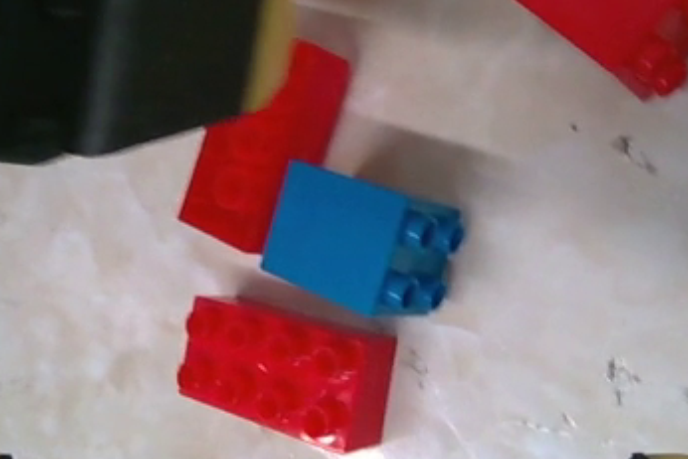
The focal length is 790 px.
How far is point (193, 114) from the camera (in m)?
0.159
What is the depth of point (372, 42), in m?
0.240
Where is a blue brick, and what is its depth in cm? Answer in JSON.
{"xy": [360, 235], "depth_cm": 19.8}
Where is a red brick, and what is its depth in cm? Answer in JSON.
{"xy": [285, 376], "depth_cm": 22.1}
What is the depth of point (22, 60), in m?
0.142
